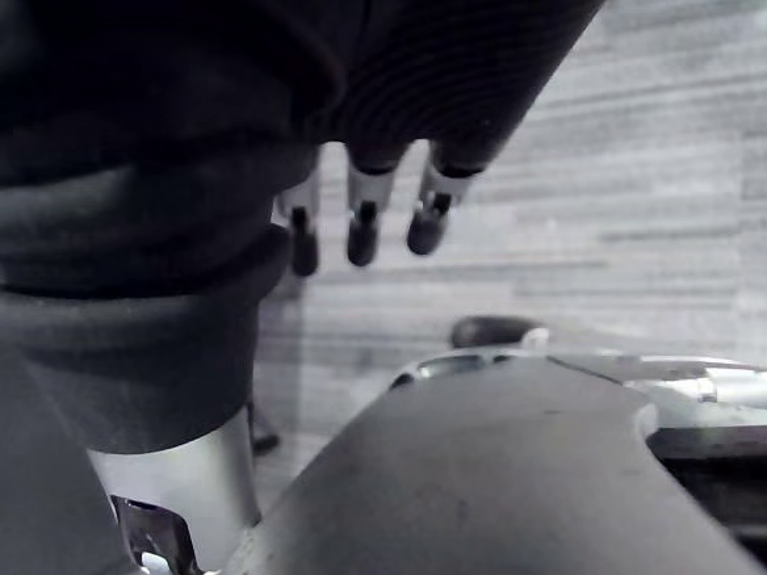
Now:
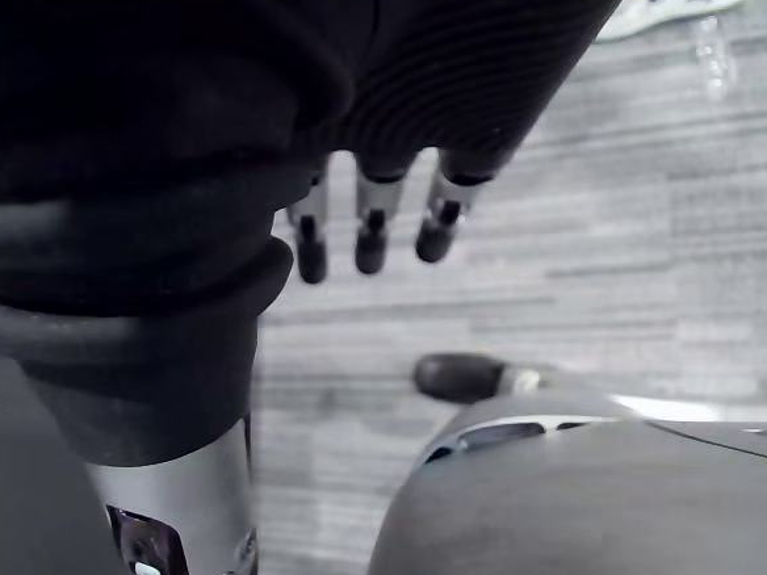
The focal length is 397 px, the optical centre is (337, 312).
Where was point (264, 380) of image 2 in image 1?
[305, 336]
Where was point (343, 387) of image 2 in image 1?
[381, 347]
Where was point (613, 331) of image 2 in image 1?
[668, 299]
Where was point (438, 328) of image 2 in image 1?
[479, 291]
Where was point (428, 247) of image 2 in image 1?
moved
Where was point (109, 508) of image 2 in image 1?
on the gripper
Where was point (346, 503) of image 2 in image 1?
hidden
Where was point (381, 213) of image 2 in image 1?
moved
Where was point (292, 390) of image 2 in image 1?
[332, 346]
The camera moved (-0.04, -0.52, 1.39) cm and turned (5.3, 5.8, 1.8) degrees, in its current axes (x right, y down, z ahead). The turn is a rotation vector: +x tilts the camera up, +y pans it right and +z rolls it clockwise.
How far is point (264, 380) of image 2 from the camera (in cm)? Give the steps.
In image 1: (305, 336)
Lens distortion: small
Corrected for the turn = (305, 336) rotated by (-5.3, -5.8, -1.8) degrees = (265, 375)
Shift in y = 375 - 380 = -5 px, too small to triangulate
Depth ≈ 62.6 cm
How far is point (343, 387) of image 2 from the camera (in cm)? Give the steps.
In image 1: (381, 347)
Lens distortion: small
Corrected for the turn = (381, 347) rotated by (-5.3, -5.8, -1.8) degrees = (343, 383)
Shift in y = 383 - 387 = -4 px, too small to triangulate
Depth ≈ 58.4 cm
